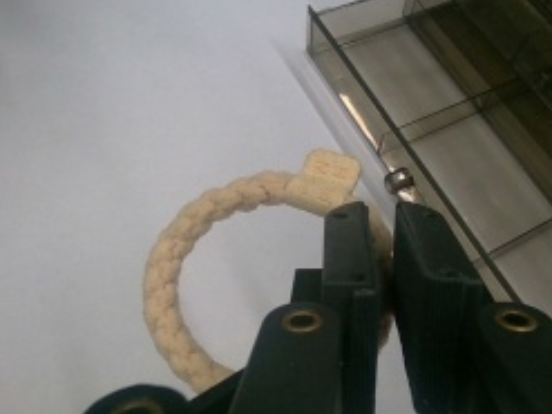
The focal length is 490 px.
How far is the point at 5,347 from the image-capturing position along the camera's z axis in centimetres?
19.2

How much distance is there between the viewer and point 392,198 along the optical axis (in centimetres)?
22.8

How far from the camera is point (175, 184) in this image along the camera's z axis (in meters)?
0.23

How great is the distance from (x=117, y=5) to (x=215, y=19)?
0.06m

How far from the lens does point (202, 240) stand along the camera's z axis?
215mm

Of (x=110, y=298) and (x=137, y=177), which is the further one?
(x=137, y=177)

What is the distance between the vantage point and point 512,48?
8.51 inches

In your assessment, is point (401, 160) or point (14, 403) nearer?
point (14, 403)

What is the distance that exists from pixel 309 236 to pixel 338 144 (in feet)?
0.18

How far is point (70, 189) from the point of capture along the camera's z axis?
0.740 feet

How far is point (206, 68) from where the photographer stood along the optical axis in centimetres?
26.4

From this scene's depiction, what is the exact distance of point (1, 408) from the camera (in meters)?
0.18

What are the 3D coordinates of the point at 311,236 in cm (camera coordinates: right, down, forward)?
(1.7, 1.3, 21.8)

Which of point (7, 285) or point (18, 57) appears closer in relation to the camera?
point (7, 285)

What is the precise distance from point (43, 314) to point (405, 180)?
0.16 metres

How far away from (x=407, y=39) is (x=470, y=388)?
0.25 m

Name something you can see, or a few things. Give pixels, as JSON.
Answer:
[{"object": "cream braided bracelet", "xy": [191, 233]}]

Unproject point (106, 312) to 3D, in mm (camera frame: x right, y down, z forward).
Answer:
(-66, 42, 199)
